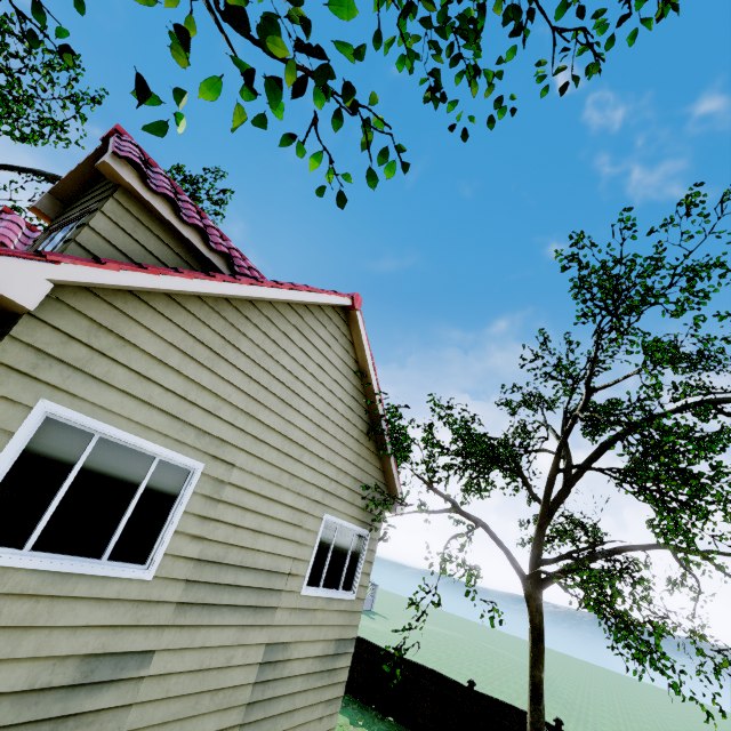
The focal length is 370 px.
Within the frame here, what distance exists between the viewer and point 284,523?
6.21 meters

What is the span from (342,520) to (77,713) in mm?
4598

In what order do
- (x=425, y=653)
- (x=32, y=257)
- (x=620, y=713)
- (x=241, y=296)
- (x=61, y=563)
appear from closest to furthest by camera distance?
(x=32, y=257), (x=61, y=563), (x=241, y=296), (x=425, y=653), (x=620, y=713)

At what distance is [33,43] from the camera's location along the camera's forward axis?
10.2 ft

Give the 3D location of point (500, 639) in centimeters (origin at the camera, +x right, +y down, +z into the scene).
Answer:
(1864, 3768, 5034)

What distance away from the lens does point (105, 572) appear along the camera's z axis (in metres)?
3.92

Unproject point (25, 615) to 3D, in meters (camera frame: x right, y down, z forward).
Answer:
(-3.13, 2.30, 3.37)

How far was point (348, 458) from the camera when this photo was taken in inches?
308

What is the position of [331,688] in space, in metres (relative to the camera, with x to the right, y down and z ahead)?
(-0.67, 6.40, 7.25)

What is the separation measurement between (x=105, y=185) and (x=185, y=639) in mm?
6102

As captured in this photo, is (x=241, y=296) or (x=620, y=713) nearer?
(x=241, y=296)

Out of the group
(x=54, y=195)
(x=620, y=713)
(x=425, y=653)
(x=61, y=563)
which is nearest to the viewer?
(x=61, y=563)

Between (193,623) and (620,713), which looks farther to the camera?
(620,713)

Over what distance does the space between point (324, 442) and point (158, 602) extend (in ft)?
11.4

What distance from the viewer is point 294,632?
250 inches

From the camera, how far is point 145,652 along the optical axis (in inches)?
168

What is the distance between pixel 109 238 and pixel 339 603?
757cm

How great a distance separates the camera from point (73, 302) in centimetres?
370

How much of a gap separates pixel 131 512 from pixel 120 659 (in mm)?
1571

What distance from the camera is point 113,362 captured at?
158 inches

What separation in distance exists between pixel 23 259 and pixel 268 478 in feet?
13.5

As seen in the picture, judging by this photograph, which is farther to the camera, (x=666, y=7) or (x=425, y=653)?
(x=425, y=653)

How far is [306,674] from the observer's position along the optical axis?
261 inches
